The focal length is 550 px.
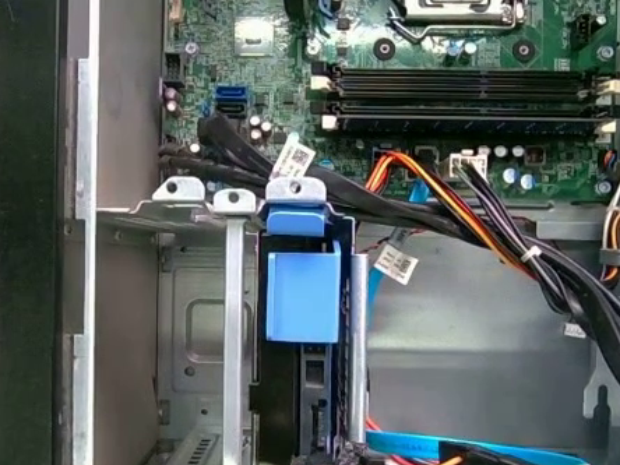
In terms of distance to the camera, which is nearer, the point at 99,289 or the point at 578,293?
the point at 99,289

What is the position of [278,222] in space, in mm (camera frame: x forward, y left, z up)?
(159, 9, 3)

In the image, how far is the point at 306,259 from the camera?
0.532 ft

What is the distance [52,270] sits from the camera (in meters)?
0.144

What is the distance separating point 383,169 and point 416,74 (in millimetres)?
65

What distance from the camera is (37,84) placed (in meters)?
0.146

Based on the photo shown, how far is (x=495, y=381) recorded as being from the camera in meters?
0.317

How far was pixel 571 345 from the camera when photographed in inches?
12.57

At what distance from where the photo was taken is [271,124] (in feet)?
0.996

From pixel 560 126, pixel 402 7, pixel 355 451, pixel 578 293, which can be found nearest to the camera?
pixel 355 451

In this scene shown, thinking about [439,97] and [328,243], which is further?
[439,97]

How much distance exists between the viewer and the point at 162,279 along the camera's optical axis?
31.3 cm

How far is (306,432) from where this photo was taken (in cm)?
16.3

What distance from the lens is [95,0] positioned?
6.09 inches

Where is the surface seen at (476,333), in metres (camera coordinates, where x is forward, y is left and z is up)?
(0.319, -0.096, -0.058)

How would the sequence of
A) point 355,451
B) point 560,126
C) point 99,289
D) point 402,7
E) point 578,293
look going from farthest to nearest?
point 402,7 → point 560,126 → point 578,293 → point 99,289 → point 355,451

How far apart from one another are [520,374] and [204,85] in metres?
0.242

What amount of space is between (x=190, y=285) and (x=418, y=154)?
0.145 metres

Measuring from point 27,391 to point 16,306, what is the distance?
0.023 metres

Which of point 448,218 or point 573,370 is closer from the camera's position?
point 448,218

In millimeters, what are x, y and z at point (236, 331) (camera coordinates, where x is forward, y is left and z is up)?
(162, 22, -29)

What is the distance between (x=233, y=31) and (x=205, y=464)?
0.745 feet

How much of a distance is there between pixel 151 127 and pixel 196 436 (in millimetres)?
167
